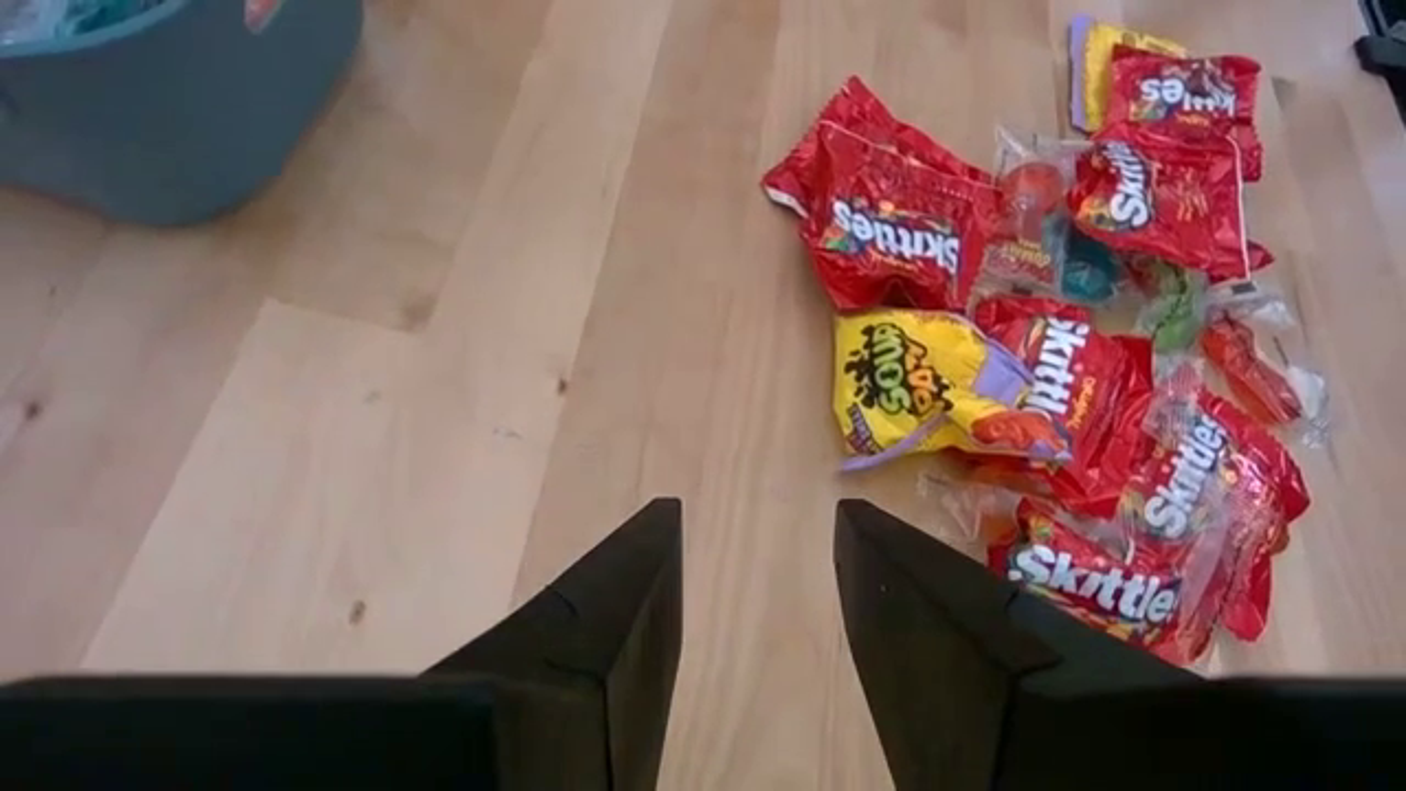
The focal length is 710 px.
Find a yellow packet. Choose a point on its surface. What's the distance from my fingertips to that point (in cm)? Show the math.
Where the fingertips would meet: at (774, 527), depth ~ 11.0 cm
Yellow packet: at (930, 381), depth ~ 22.5 cm
Forward = object depth - fingertip depth = 22.5 - 11.0 = 11.5 cm
Right of the fingertips ~ 6.0 cm
Down from the fingertips ~ -2.6 cm
Distance = sqrt(forward**2 + right**2 + down**2) = sqrt(11.5**2 + 6.0**2 + (-2.6)**2) = 13.2 cm
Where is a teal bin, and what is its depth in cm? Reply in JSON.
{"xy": [159, 108], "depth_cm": 16.7}
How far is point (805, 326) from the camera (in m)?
0.25
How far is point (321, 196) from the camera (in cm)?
23.0
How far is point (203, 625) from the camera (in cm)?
17.5
